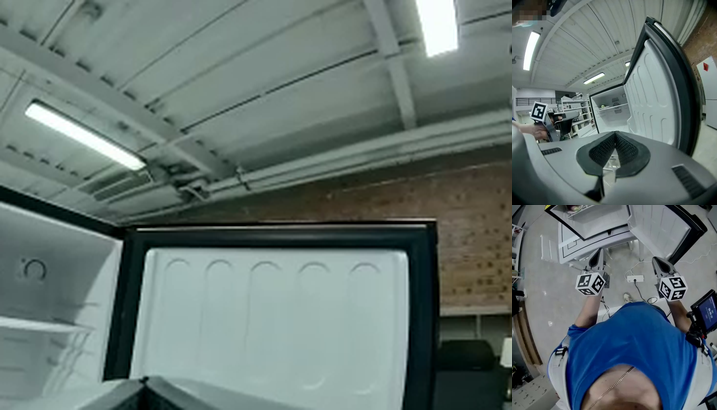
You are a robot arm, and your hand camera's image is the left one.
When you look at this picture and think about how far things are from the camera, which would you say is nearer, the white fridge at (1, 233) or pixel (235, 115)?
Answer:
The white fridge at (1, 233).
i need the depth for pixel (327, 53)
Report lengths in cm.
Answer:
Approximately 208.2 cm.
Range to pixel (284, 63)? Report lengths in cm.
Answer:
Approximately 215.9 cm.
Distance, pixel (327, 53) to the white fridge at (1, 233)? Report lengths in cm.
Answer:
Approximately 224.1 cm.
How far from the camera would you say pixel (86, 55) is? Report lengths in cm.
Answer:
Approximately 182.6 cm.
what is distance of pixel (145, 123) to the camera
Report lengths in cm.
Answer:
Approximately 247.5 cm.
